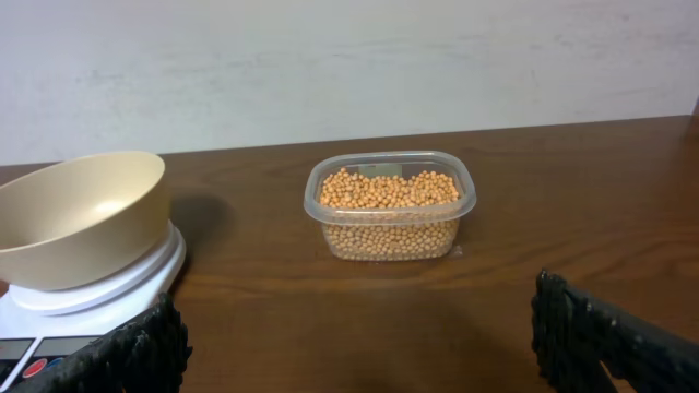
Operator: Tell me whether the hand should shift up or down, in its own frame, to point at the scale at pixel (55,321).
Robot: down
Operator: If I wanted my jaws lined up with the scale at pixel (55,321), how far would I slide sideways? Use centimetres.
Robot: left: 24.4 centimetres
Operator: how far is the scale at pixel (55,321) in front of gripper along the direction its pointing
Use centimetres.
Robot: 14.9 centimetres
